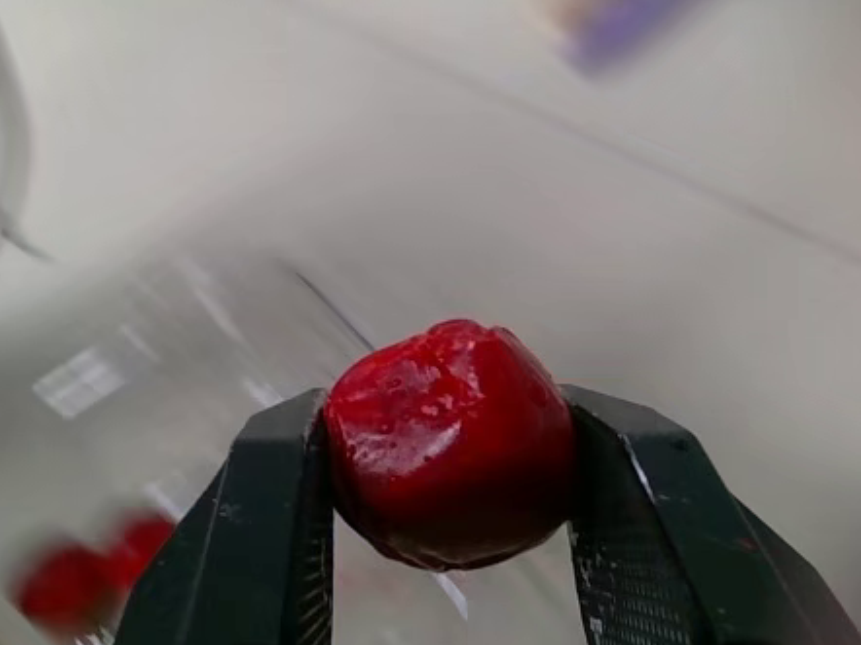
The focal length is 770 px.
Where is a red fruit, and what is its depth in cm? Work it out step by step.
Pixel: (449, 427)
Opposite edges: (432, 328), (472, 568)
Size in the image = √((472 − 432)² + (568 − 328)²) = 243 px
Real size ≈ 2.8 cm
Distance from the camera = focal length × real size / size in the image = 770 × 2.8 / 243 = 8.9 cm
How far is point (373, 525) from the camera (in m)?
0.08
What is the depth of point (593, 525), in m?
0.08
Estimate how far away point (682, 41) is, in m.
0.39
